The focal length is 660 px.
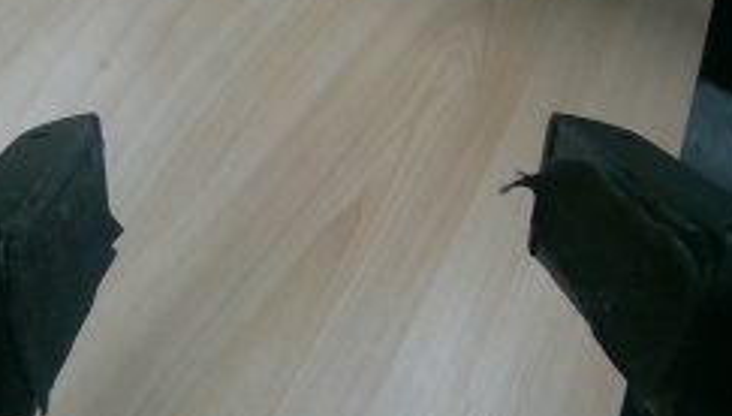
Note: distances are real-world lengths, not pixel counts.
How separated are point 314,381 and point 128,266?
0.07m

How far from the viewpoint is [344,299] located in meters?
0.24

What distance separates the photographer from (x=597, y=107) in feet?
1.10

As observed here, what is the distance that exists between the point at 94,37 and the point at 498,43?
19.6 cm

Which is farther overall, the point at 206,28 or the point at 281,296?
the point at 206,28

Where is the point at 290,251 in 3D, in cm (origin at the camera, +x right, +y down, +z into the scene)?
(-2.8, 1.6, 23.7)

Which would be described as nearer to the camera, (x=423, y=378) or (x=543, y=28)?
(x=423, y=378)

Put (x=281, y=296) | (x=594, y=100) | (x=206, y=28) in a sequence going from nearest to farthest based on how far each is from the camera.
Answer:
1. (x=281, y=296)
2. (x=206, y=28)
3. (x=594, y=100)

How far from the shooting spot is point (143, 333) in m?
0.20

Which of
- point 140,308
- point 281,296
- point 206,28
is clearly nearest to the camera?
point 140,308

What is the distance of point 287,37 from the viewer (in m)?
0.29

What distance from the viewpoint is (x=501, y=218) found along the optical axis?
28.1 centimetres

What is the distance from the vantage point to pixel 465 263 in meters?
0.26

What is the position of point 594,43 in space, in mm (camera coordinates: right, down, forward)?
(121, -88, 363)

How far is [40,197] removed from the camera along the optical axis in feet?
0.25

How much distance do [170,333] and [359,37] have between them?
0.17 metres

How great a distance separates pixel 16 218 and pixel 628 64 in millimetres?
352

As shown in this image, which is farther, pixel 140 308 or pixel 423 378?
pixel 423 378

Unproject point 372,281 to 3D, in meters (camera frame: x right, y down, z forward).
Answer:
(0.001, 0.027, 0.244)

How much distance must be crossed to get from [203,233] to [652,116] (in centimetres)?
24.0

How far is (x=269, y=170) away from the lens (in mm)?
249

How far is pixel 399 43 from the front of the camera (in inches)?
12.22

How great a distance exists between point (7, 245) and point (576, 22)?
35.4cm
